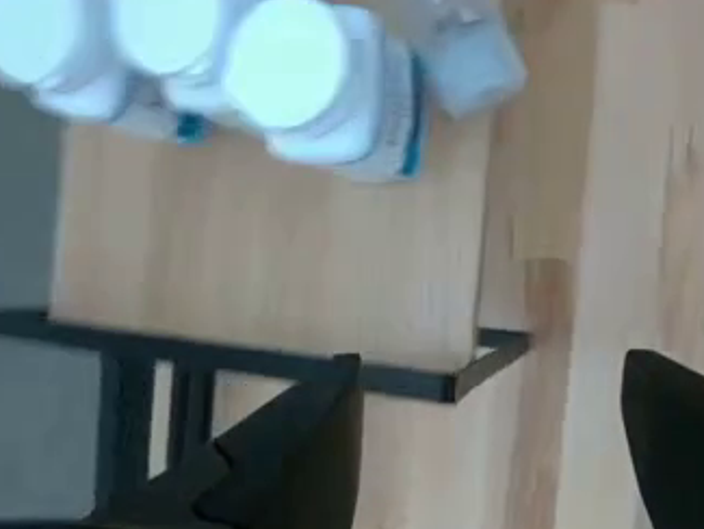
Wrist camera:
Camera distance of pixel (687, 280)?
I'd estimate 36.5 cm.
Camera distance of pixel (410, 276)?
I'd estimate 27.1 cm.
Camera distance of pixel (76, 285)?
I'd estimate 32.7 cm.
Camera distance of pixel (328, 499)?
I'd estimate 8.3 cm.
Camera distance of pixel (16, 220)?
I'd estimate 165.8 cm.
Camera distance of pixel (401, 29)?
I'd estimate 27.5 cm.
